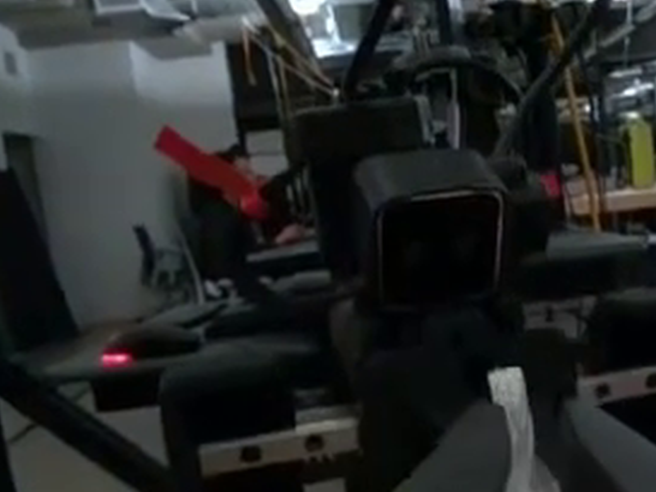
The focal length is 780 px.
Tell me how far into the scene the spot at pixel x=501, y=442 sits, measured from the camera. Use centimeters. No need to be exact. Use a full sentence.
From where the picture was taken, the spot at pixel x=501, y=442 is about 9 cm away.
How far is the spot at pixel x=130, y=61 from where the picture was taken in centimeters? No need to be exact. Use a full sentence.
In this image, the depth of the spot at pixel x=130, y=61 is roughly 536 cm.
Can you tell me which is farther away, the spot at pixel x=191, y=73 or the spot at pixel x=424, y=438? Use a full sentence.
Out of the spot at pixel x=191, y=73 and the spot at pixel x=424, y=438, the one further from the camera is the spot at pixel x=191, y=73.
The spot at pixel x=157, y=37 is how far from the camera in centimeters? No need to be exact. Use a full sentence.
Along the camera's viewing axis, the spot at pixel x=157, y=37 is 534 cm out.
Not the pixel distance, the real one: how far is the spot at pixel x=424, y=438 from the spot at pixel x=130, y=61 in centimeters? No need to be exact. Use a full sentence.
The distance from the spot at pixel x=424, y=438 to the spot at pixel x=130, y=61 is 542 cm.
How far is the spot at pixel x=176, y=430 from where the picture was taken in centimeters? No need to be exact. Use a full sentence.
Seen from the camera, the spot at pixel x=176, y=430 lies at a depth of 25 cm.
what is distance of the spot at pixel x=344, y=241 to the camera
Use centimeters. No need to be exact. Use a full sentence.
Relative to the camera, the spot at pixel x=344, y=241 sits at a depth of 32 cm.
